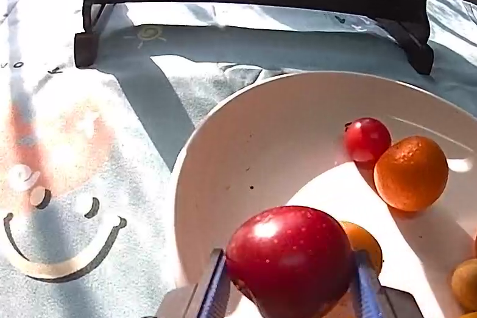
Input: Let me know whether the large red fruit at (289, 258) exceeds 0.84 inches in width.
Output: Yes
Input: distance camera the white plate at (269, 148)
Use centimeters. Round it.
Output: Approximately 24 centimeters
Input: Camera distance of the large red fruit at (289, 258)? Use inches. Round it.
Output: Approximately 4 inches
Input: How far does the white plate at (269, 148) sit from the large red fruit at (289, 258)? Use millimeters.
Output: Approximately 141 millimeters
